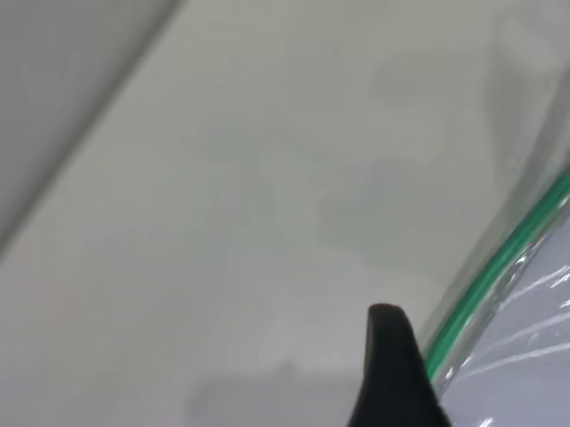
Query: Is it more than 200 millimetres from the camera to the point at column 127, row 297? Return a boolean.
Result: True
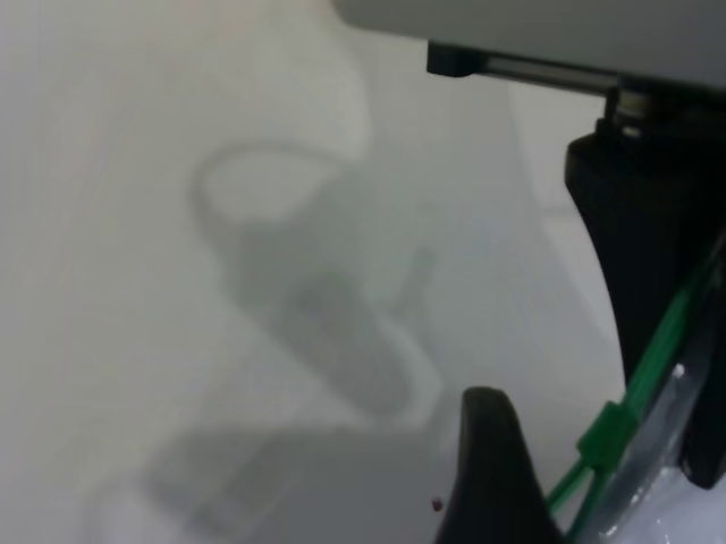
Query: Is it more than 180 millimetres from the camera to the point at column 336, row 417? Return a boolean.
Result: True
